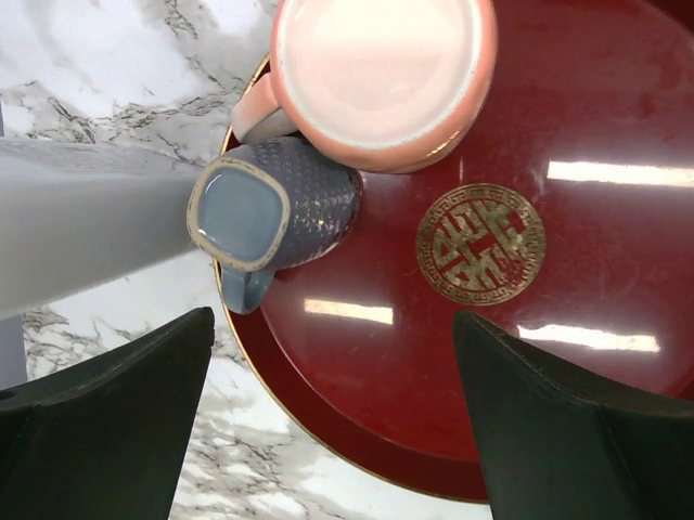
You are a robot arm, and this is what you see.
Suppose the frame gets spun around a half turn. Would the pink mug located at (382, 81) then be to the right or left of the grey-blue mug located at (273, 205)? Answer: left
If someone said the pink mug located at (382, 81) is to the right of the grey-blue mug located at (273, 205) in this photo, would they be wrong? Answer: no
